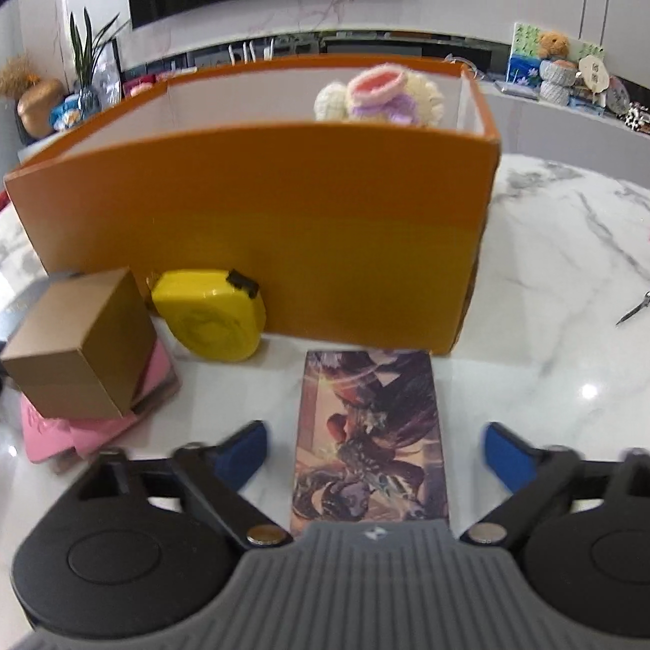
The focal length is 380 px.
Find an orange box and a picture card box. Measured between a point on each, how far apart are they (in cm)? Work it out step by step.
Orange box: pixel (294, 250), depth ≈ 15.5 cm
Picture card box: pixel (372, 435), depth ≈ 12.7 cm
Difference across the image ≈ 7.8 cm
Depth difference = 15.5 - 12.7 = 2.8 cm
Distance = sqrt(difference across the image^2 + depth difference^2) = sqrt(7.8^2 + 2.8^2) = 8.3 cm
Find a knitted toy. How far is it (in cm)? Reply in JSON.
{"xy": [384, 98], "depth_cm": 17.4}
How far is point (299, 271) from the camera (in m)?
0.164
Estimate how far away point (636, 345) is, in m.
0.205
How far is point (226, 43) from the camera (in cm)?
115.3
